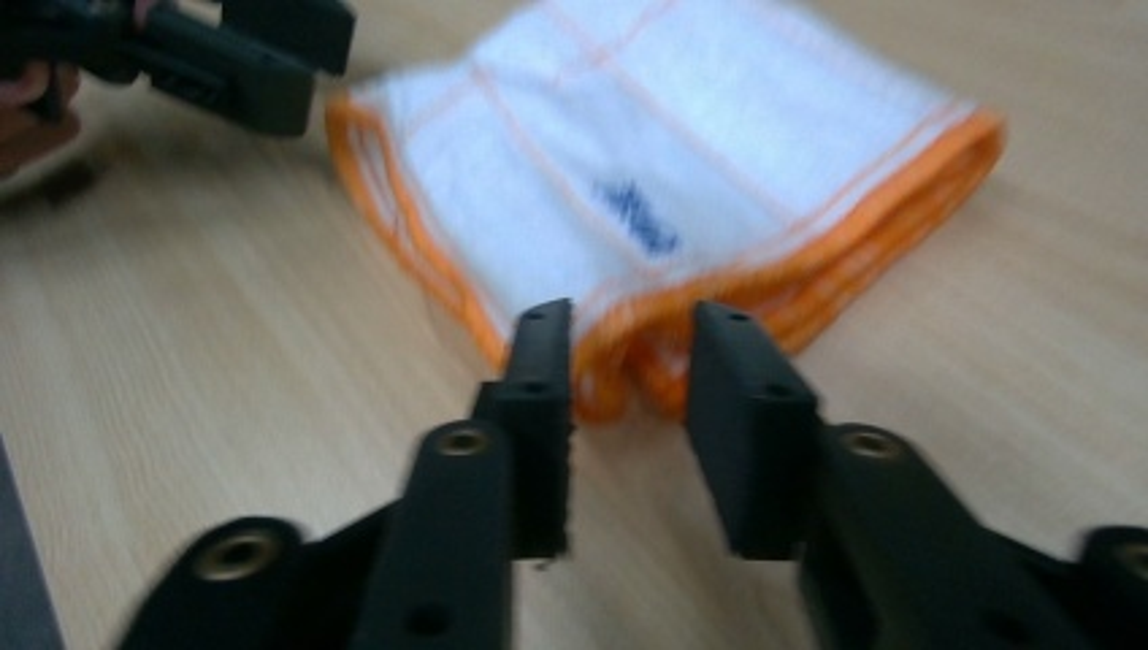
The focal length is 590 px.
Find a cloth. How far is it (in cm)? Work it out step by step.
Location: (667, 155)
Endpoints: (435, 294), (879, 57)
Size in pixels = √((879 − 435)² + (294 − 57)²) = 503 px
Real size ≈ 13.7 cm
Distance from the camera = focal length × real size ÷ size in pixels = 590 × 13.7 ÷ 503 = 16.1 cm
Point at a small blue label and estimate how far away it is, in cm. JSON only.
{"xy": [626, 209], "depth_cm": 13.9}
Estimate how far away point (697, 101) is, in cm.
16.8
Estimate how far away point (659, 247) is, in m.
0.135
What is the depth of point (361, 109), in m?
0.177
